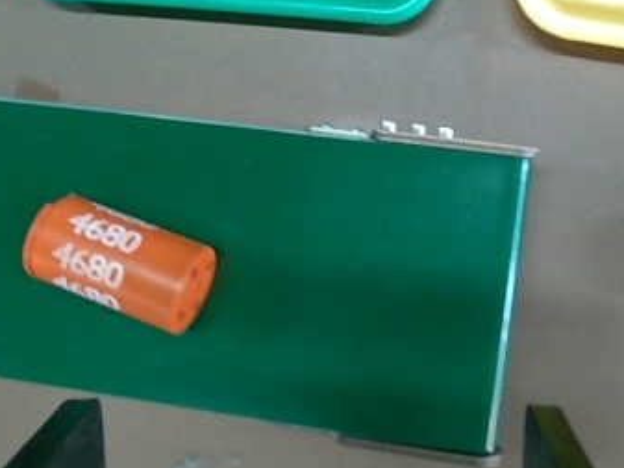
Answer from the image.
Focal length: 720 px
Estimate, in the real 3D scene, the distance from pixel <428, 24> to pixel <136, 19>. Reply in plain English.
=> The distance is about 181 millimetres.
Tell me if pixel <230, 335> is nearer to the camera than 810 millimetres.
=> yes
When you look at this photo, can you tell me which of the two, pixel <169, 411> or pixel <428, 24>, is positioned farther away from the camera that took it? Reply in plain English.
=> Pixel <169, 411>, it's more distant.
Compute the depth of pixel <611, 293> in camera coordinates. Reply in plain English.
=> Close to 406 millimetres.
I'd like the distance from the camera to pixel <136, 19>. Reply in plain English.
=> Roughly 442 millimetres from the viewpoint.
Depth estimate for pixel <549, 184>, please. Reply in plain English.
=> 405 millimetres or so.
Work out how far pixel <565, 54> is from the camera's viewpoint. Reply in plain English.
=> It's about 393 millimetres away.
